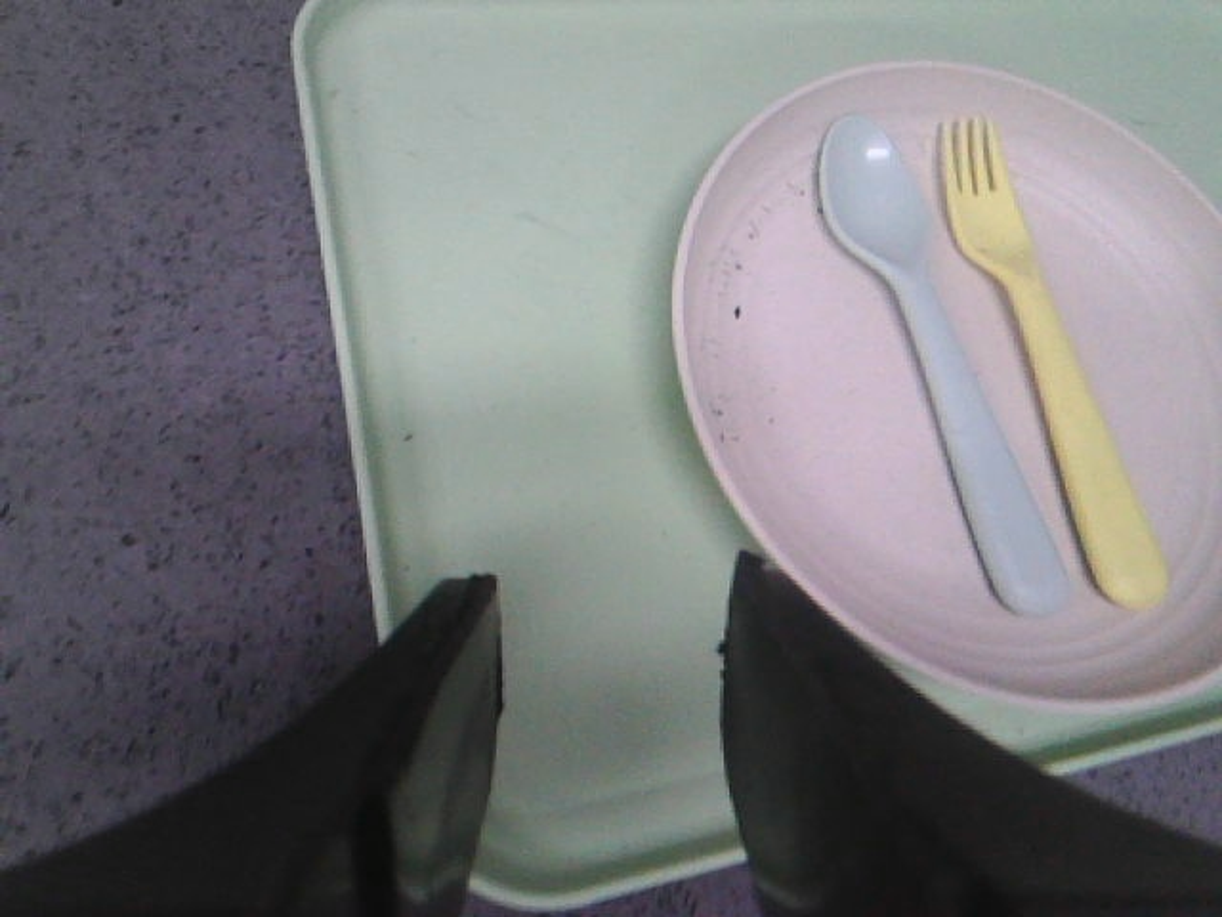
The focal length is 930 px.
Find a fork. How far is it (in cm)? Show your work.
Pixel: (1117, 539)
Opposite edges: (951, 123), (1141, 609)
Apparent span = sqrt((1141 - 951)^2 + (609 - 123)^2) = 522 px
Real span ≈ 15.9 cm
Depth = focal length * real span / apparent span = 930 * 15.9 / 522 = 28.3 cm
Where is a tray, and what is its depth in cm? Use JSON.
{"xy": [510, 153], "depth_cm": 28.2}
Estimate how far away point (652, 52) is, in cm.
30.6
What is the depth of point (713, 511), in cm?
25.6
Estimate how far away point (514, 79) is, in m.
0.29
